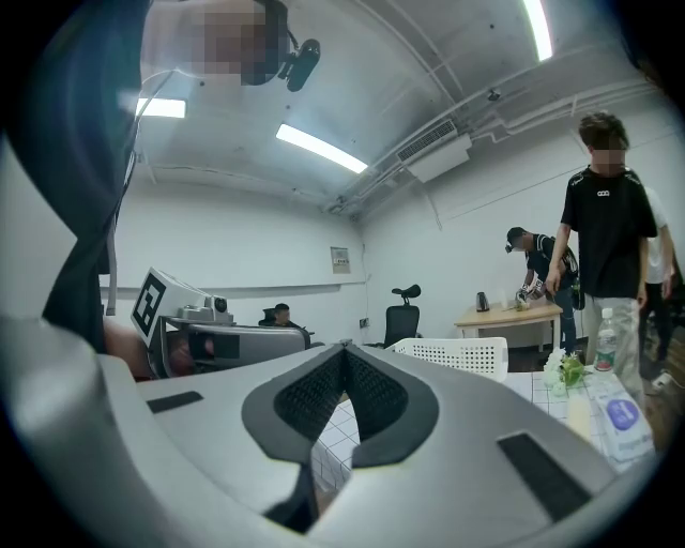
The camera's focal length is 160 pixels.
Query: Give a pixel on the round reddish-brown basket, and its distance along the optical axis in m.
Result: I'd need a view that shows the round reddish-brown basket, and this one doesn't.
